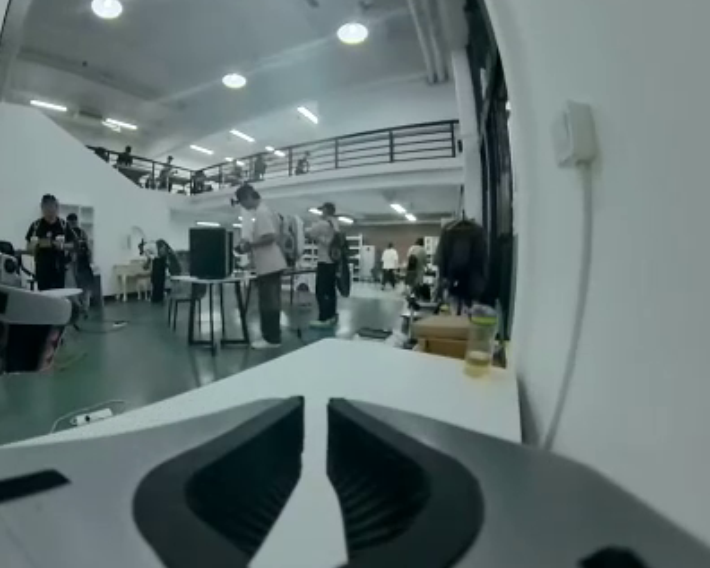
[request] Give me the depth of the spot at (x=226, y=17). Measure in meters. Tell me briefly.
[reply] Approximately 3.49 m.
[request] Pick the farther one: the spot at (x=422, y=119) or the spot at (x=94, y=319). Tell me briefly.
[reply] The spot at (x=422, y=119).
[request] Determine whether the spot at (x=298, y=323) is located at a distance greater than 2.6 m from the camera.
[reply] Yes
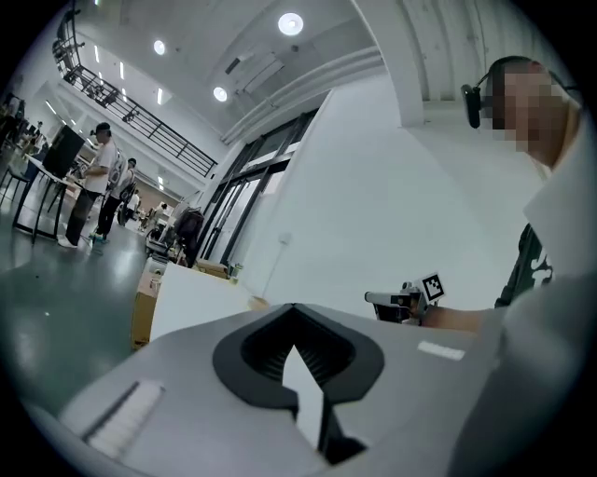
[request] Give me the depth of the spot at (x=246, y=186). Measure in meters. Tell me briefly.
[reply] Approximately 2.87 m.
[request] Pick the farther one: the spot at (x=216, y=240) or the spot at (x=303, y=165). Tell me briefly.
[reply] The spot at (x=216, y=240).
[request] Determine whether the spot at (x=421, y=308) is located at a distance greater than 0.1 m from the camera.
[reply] Yes
